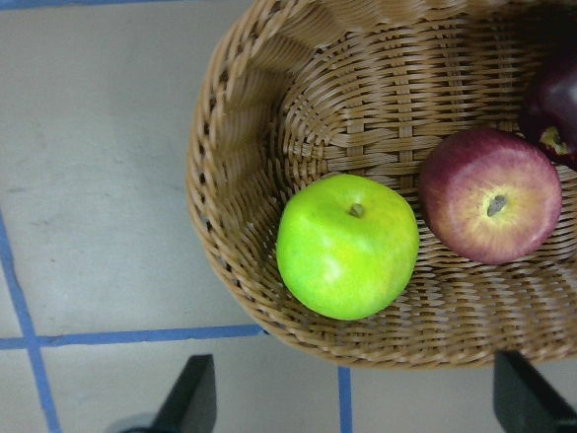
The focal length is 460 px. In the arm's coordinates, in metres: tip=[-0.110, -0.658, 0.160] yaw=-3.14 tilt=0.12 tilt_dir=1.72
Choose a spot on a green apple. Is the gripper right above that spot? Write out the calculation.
Green apple: at (347, 243)
Going straight down, the gripper lands at: (337, 267)
Error right in the picture: about 0.005 m
Error up in the picture: about 0.013 m
Picture right, in the arm's axes = (cos(yaw), sin(yaw)) = (cos(-3.14), sin(-3.14)) = (-1.000, -0.002)
Picture up, in the arm's axes = (-sin(yaw), cos(yaw)) = (0.002, -1.000)
Move = error right * picture right + error up * picture up = 0.005 * (-1.000, -0.002) + 0.013 * (0.002, -1.000) = (-0.005, -0.013) m
Target = tip + move = (-0.110, -0.658) + (-0.005, -0.013) = (-0.115, -0.671) m
Length of the move = sqrt((-0.005)^2 + (-0.013)^2) = 0.014 m
Lined up (within 0.02 m)? 0.014 < 0.02, so yes
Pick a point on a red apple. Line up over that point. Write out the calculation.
Red apple: at (489, 188)
Going straight down, the gripper lands at: (337, 267)
Error right in the picture: about 0.079 m
Error up in the picture: about 0.041 m
Picture right, in the arm's axes = (cos(yaw), sin(yaw)) = (cos(-3.14), sin(-3.14)) = (-1.000, -0.002)
Picture up, in the arm's axes = (-sin(yaw), cos(yaw)) = (0.002, -1.000)
Move = error right * picture right + error up * picture up = 0.079 * (-1.000, -0.002) + 0.041 * (0.002, -1.000) = (-0.079, -0.041) m
Target = tip + move = (-0.110, -0.658) + (-0.079, -0.041) = (-0.189, -0.699) m
Length of the move = sqrt((-0.079)^2 + (-0.041)^2) = 0.089 m
Lined up to begin with (within 0.02 m)? 0.089 >= 0.02, so no
